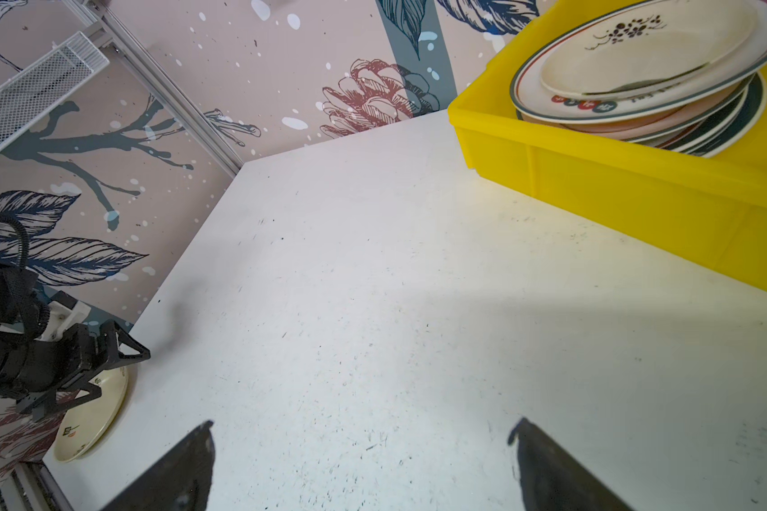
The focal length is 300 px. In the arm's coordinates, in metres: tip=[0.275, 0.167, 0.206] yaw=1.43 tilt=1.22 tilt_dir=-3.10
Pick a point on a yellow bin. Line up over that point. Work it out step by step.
Yellow bin: pixel (717, 209)
Where the gripper would land: (486, 503)
Offset right in the picture ≈ 0.193 m
Offset up in the picture ≈ 0.133 m
Picture right, in the arm's axes = (cos(yaw), sin(yaw)) = (cos(1.43), sin(1.43)) = (0.140, 0.990)
Picture up, in the arm's axes = (-sin(yaw), cos(yaw)) = (-0.990, 0.140)
Move = offset right × picture right + offset up × picture up = 0.193 × (0.140, 0.990) + 0.133 × (-0.990, 0.140) = (-0.105, 0.210) m
New position = tip + move = (0.275, 0.167) + (-0.105, 0.210) = (0.170, 0.377) m
Length of the move = √((-0.105)² + 0.210²) = 0.235 m
Lined up already (within 0.02 m)? 0.235 ≥ 0.02, so no
